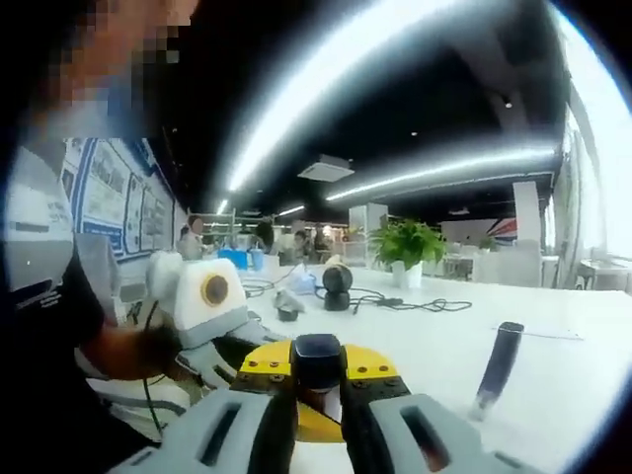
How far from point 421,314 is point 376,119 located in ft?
9.146

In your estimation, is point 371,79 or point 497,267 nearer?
point 497,267

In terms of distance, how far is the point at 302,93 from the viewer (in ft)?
6.386

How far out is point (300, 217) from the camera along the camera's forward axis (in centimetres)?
552.1

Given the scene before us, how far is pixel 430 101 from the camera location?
6.240 feet

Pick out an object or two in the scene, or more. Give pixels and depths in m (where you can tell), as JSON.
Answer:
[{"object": "dark slim tube", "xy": [495, 367]}, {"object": "white counter", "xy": [415, 346], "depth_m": 0.357}]

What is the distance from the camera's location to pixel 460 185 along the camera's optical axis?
160.97 inches

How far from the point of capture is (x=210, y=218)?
4970mm

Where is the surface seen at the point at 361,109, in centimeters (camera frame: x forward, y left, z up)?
(229.5, -47.0, 174.4)

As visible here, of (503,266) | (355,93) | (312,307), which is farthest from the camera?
(355,93)

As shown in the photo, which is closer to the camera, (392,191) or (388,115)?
(388,115)

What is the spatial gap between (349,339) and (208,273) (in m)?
0.358

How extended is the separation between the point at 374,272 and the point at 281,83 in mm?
2174

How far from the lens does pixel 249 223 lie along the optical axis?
529.0cm

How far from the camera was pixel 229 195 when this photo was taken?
17.397 feet

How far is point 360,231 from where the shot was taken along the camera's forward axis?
5075mm

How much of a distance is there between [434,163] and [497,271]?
10.282 feet

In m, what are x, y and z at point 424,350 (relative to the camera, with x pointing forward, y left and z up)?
(0.335, -0.192, -0.210)
